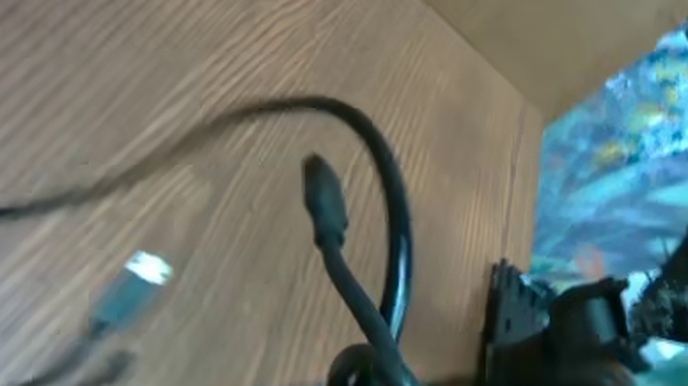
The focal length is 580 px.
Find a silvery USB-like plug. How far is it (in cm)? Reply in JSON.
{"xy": [133, 287], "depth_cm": 39.0}
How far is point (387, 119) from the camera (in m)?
0.67
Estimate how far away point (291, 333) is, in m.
0.45
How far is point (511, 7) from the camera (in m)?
0.85
